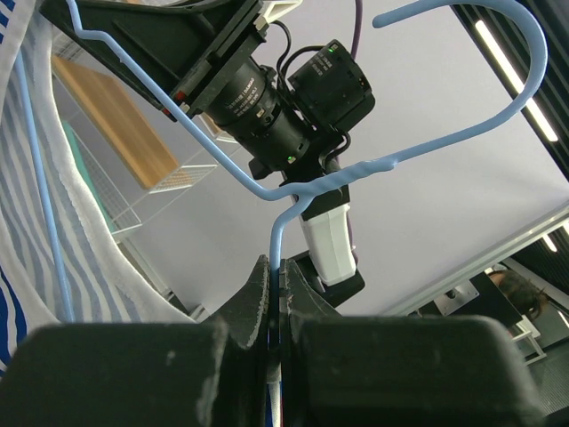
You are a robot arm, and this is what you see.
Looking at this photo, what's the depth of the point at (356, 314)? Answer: Around 89.7 cm.
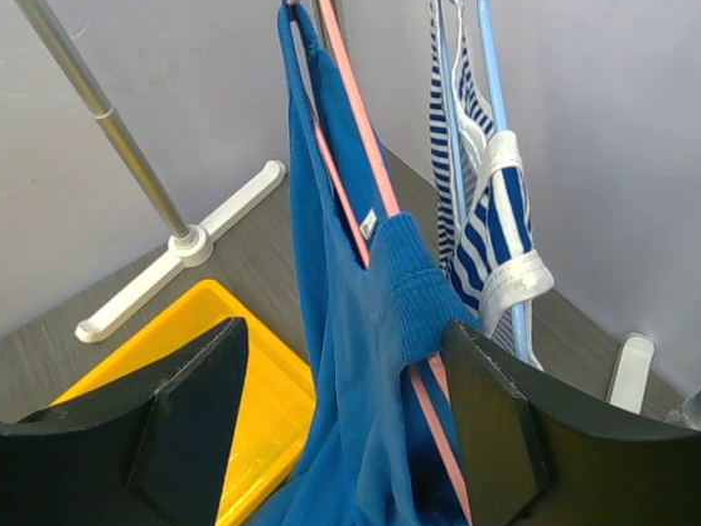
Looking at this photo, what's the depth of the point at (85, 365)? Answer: Around 63.4 cm.
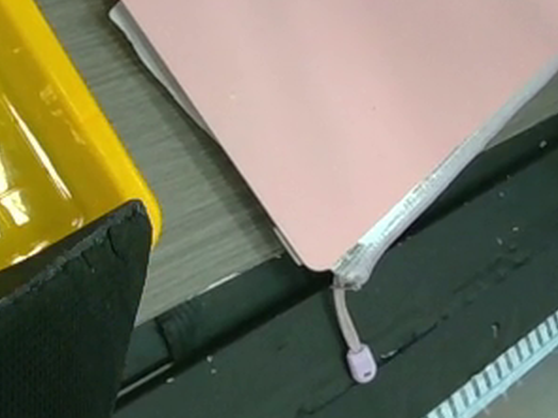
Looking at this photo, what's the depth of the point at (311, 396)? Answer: Around 43.6 cm.
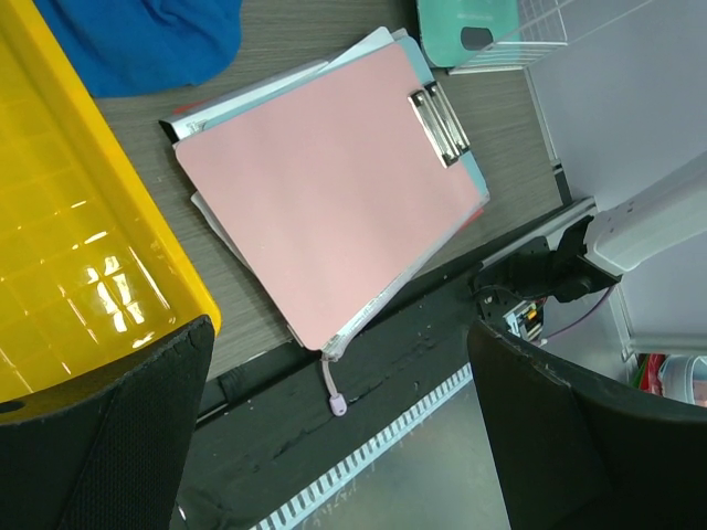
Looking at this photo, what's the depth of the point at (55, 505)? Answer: Around 6.6 cm.
